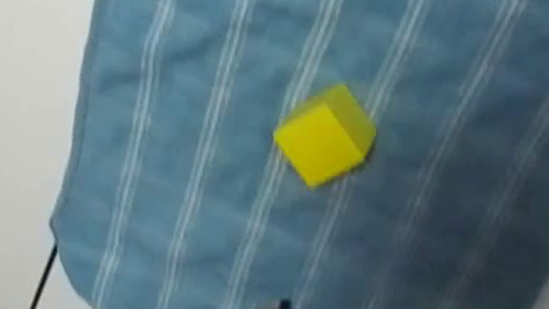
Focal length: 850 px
<question>Please check if the block at [324, 136]'s width goes beyond 4cm. (yes/no)</question>
<answer>yes</answer>
